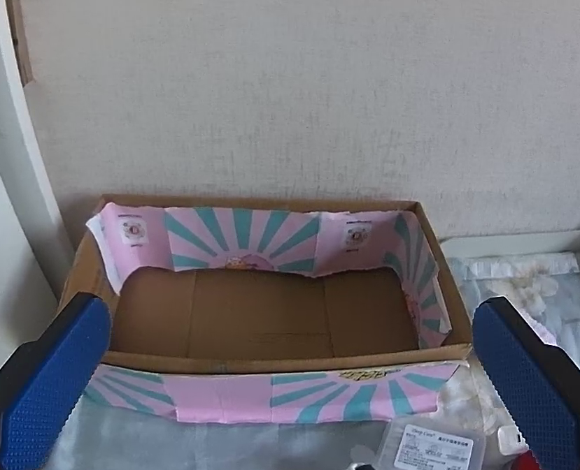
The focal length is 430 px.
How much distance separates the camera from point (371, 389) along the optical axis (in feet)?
1.06

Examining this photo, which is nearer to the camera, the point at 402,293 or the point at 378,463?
the point at 378,463

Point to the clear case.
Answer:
(434, 454)

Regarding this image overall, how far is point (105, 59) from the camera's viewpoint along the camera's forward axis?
30.9 centimetres

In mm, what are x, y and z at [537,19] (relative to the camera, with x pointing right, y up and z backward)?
(203, 172, -275)

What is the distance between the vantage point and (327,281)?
1.528 feet

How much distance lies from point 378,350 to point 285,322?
9.8cm

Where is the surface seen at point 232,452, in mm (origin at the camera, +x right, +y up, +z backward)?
(-48, -187, -331)

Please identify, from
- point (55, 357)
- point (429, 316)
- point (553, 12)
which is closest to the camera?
point (55, 357)

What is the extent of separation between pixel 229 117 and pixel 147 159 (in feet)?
0.29

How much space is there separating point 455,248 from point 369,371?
0.19 meters

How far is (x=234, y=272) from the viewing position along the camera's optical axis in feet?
1.54

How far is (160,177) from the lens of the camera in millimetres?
383

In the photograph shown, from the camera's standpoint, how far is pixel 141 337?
0.40m

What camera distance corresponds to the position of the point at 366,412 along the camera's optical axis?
352 millimetres

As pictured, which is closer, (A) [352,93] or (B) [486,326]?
(B) [486,326]

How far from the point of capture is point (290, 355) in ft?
1.32

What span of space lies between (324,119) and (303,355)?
0.22 meters
